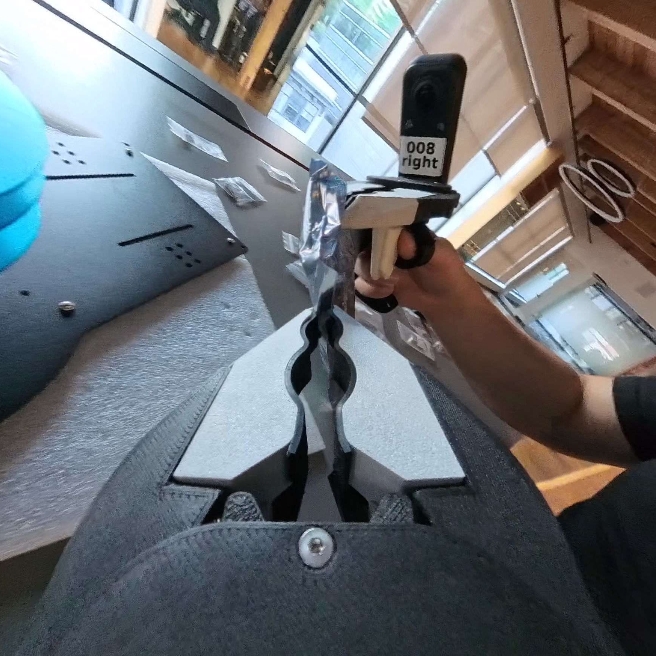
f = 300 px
Question: What's the range from the camera to the spot at pixel <421, 354>? Don't use digits.
Answer: forty-one centimetres

Question: I'd like to know the distance between the spot at pixel <18, 581> and the spot at pixel <421, 354>. Don't use digits.
Answer: thirty-nine centimetres

Question: How long would a straight line from the spot at pixel <459, 1> to the spot at pixel <573, 25> be? Don't use digits.
Answer: one hundred seventy-five centimetres

Question: For this photo, is the spot at pixel <245, 268> or the spot at pixel <50, 230> closer to the camera?
Answer: the spot at pixel <50, 230>

Question: How much farther from the camera is the spot at pixel <573, 25> than the spot at pixel <533, 485>? Don't use digits.
Answer: three hundred seventy centimetres

Question: Measure the straight-line distance from the spot at pixel <533, 485> to the spot at pixel <245, 268>. Don't use digits.
Answer: twenty-four centimetres

